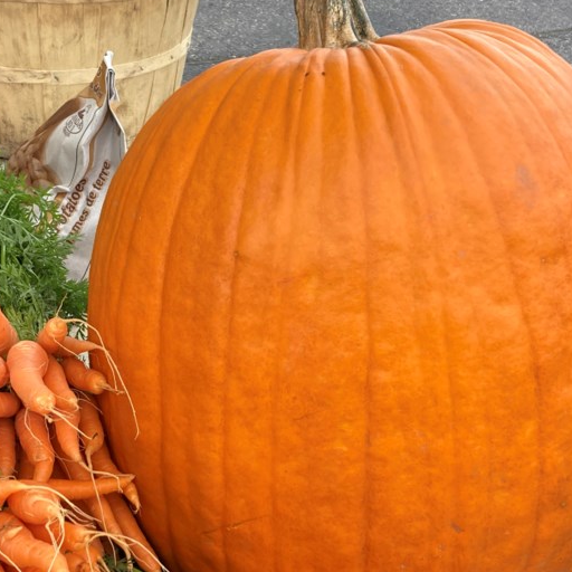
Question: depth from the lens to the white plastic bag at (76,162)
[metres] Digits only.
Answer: 1.40

